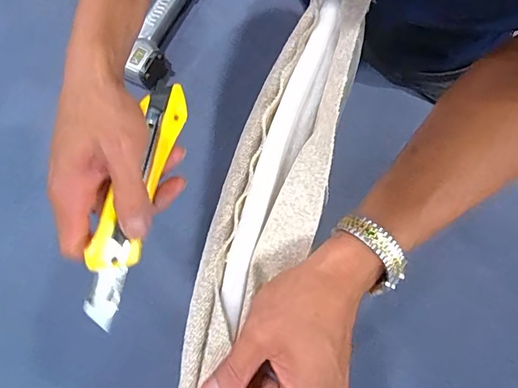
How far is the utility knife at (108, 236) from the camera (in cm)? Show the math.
Edge pixels: (176, 82), (89, 319)
Actual size across the view: about 17.5 cm
Apparent size = sqrt((176 - 89)^2 + (319 - 82)^2) = 252 px
Focal length: about 430 px
Distance from the camera = focal length * actual size / apparent size = 430 * 17.5 / 252 = 29.9 cm
